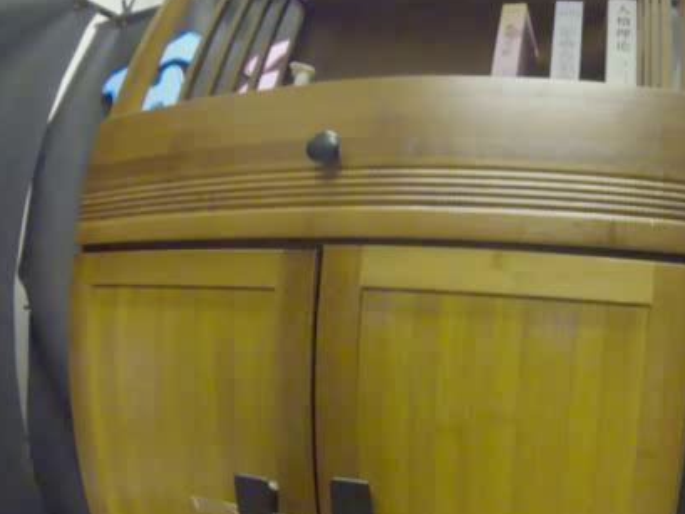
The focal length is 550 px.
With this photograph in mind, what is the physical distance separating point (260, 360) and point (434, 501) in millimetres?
182

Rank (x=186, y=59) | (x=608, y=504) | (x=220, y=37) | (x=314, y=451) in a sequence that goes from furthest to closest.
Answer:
(x=186, y=59)
(x=220, y=37)
(x=314, y=451)
(x=608, y=504)

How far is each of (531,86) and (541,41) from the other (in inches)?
17.22

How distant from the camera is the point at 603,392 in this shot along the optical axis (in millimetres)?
323

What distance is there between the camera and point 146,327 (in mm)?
460

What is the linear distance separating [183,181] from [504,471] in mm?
385

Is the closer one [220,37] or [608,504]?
[608,504]

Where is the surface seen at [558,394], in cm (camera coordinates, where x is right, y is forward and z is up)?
(14.6, 33.4, -10.6)

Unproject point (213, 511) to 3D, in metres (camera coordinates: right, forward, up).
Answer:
(-0.133, 0.420, -0.235)

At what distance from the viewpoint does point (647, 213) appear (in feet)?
1.10

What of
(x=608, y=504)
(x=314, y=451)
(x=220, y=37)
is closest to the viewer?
(x=608, y=504)

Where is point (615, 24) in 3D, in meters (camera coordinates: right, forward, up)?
(0.324, 0.612, 0.385)

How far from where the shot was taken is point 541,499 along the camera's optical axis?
32.7cm

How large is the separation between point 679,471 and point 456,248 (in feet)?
0.81

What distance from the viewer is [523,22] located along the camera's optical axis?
2.138 ft

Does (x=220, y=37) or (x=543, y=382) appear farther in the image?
(x=220, y=37)

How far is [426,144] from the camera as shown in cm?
40.3

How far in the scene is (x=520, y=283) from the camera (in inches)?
14.01

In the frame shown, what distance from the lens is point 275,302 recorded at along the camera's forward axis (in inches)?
16.57

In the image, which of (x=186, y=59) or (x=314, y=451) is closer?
(x=314, y=451)

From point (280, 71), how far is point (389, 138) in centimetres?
60.5

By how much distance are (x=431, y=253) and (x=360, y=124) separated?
13.7 centimetres

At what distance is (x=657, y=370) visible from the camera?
0.31 meters
